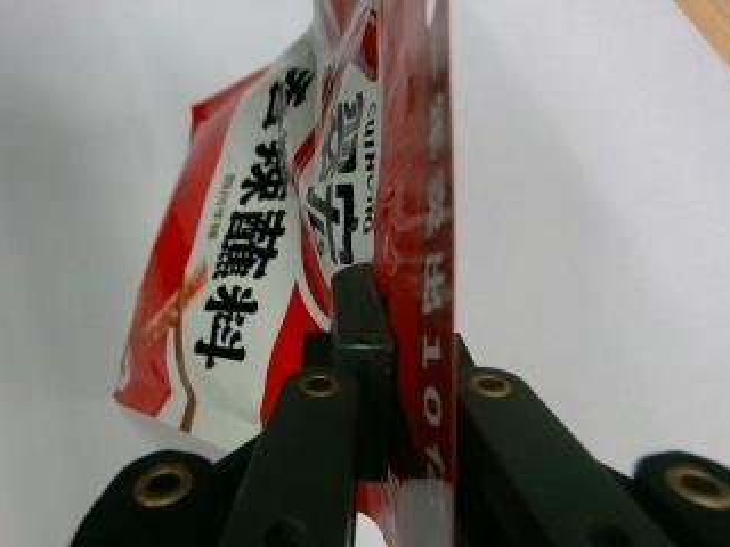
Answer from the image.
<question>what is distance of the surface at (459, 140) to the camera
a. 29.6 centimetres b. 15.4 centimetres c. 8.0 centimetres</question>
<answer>a.</answer>
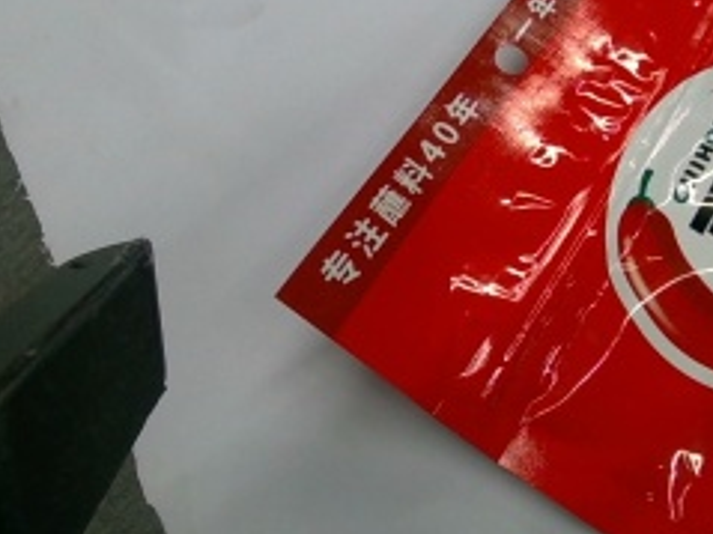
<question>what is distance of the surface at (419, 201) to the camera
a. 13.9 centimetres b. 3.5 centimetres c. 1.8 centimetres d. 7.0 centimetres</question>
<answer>a.</answer>
